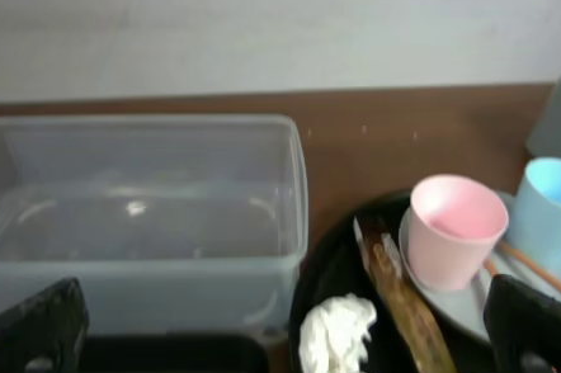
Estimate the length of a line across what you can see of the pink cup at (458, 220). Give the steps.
True size ≈ 9.8 cm
Edges: (455, 288), (460, 176)
Size in pixels = √((460 − 455)² + (288 − 176)²) = 112 px
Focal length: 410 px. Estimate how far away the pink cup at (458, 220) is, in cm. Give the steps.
Depth = focal length × true size ÷ size in pixels = 410 × 9.8 ÷ 112 = 35.9 cm
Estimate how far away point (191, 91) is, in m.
0.666
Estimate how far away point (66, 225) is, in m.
0.428
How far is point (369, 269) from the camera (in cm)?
37.6
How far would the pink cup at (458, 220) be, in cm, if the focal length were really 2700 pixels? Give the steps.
Depth = focal length × true size ÷ size in pixels = 2700 × 9.8 ÷ 112 = 236.3 cm
